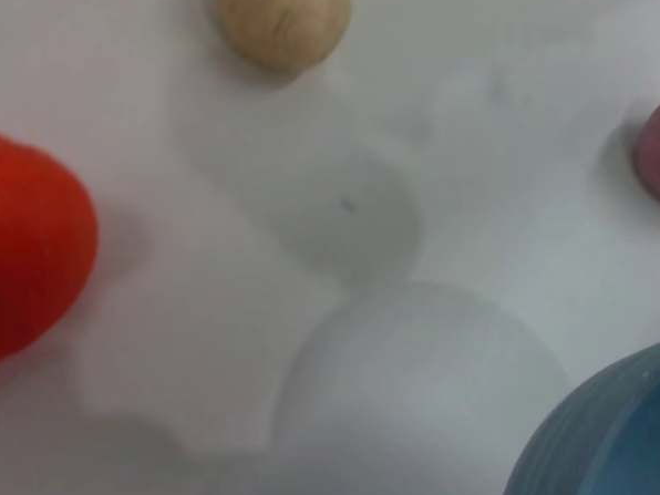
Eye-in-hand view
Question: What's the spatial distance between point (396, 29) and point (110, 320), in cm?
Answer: Approximately 20.4 centimeters.

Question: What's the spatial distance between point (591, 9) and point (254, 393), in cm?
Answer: Approximately 29.9 centimeters.

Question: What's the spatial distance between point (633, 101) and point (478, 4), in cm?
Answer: Approximately 10.3 centimeters.

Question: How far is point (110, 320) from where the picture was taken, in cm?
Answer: 25.6 centimeters.

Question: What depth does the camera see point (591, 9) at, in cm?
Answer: About 39.9 centimeters from the camera.

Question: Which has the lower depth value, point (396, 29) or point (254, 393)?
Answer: Going with point (254, 393).

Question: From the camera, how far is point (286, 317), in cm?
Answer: Approximately 27.8 centimeters.

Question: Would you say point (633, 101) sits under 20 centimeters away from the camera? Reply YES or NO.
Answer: NO.

